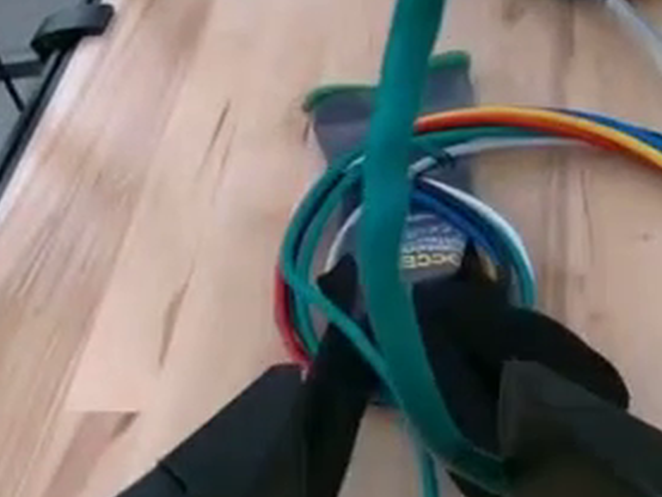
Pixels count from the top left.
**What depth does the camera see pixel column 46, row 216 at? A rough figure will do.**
0.42 m

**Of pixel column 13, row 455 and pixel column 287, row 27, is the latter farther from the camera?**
Yes

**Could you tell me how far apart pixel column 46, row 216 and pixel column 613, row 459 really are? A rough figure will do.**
0.40 m

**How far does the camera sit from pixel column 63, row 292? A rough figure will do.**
0.38 m

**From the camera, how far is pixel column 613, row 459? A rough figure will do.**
0.07 m

